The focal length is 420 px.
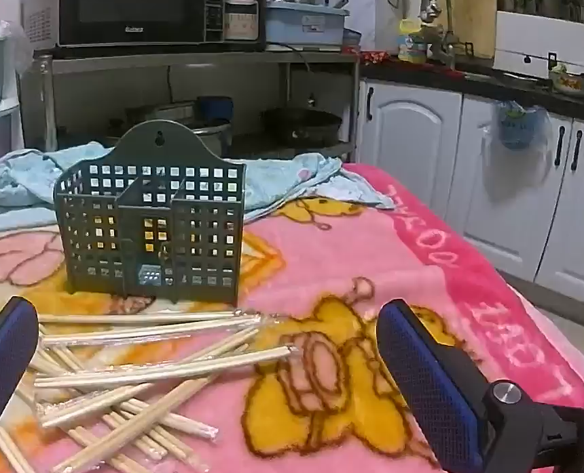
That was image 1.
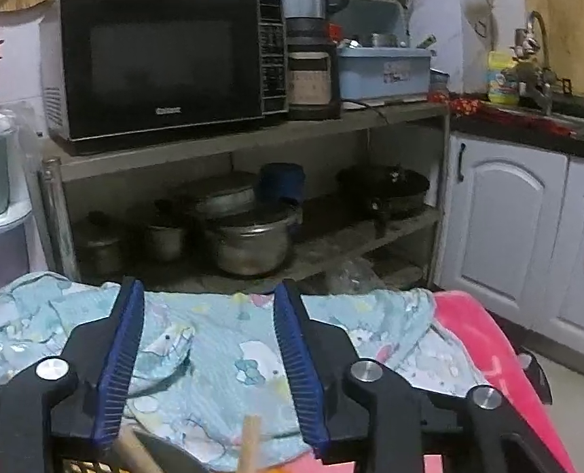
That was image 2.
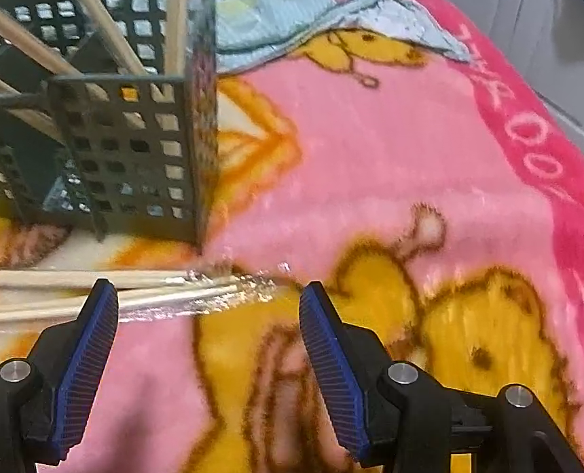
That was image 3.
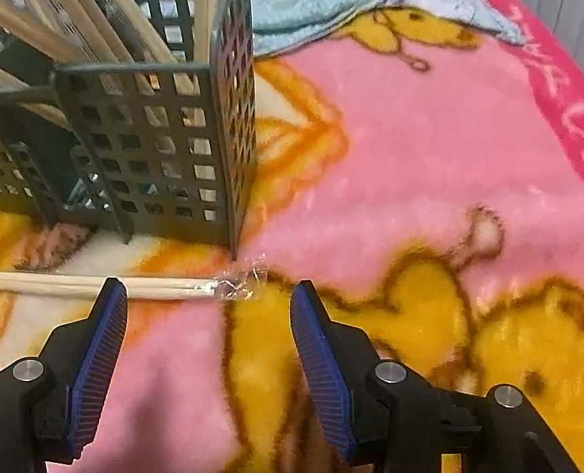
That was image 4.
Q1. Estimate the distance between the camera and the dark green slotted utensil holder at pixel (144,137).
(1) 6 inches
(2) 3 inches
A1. 1

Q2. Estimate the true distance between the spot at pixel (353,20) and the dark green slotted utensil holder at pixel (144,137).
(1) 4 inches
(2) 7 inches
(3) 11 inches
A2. 3

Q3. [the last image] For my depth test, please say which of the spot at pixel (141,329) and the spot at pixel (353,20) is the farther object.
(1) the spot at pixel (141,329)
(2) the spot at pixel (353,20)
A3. 2

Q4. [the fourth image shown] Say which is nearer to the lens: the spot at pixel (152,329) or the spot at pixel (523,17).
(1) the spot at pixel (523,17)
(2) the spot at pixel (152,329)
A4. 2

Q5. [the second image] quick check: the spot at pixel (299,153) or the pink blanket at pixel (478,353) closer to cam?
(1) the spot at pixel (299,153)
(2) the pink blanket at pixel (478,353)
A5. 2

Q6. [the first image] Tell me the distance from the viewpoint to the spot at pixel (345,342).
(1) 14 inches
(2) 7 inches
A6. 1

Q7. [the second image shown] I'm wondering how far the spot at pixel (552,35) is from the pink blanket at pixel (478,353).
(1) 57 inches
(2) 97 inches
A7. 1

